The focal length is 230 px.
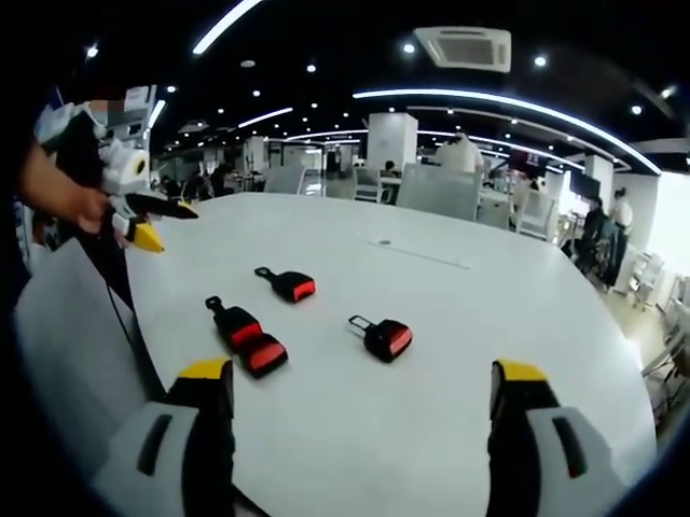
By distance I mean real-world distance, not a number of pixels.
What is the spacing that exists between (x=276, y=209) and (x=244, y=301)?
81.0 cm

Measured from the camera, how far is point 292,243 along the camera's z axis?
24.13 inches

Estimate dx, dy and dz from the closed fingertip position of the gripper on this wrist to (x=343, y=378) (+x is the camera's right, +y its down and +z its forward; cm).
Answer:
(-1.6, 6.7, 10.3)

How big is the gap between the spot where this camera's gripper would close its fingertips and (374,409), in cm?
10.9

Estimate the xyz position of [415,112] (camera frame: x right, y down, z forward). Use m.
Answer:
(1.662, -4.051, 4.954)

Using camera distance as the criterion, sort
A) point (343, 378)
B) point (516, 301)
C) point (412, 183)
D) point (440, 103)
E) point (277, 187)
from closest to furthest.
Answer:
point (343, 378), point (516, 301), point (412, 183), point (277, 187), point (440, 103)

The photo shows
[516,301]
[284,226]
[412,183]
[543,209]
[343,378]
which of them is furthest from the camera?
[543,209]

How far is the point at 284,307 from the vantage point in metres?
0.35

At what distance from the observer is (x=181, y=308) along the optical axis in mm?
309

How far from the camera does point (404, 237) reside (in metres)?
0.70

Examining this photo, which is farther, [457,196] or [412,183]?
[412,183]

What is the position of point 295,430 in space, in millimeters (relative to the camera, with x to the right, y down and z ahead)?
(-54, 157, 165)

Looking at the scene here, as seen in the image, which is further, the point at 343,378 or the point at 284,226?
the point at 284,226

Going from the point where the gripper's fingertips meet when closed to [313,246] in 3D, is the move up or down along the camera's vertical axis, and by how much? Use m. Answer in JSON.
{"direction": "up", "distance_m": 0.107}

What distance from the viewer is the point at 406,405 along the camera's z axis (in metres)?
0.20

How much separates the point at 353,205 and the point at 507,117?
5.46 metres

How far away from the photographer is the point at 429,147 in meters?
5.90

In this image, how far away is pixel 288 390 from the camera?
0.682 ft

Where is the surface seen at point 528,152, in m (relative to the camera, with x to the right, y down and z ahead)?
(2.510, -1.589, 2.225)

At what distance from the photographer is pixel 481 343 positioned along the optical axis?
10.80 inches

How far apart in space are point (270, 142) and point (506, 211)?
6479 millimetres

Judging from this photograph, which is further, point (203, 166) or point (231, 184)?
point (203, 166)

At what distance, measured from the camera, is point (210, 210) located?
3.676 ft

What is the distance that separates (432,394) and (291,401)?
15.0 cm

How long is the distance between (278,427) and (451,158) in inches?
110.35

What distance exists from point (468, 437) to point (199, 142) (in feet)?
24.48

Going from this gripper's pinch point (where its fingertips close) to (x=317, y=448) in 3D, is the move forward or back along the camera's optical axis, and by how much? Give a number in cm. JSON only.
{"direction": "forward", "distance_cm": 2.4}
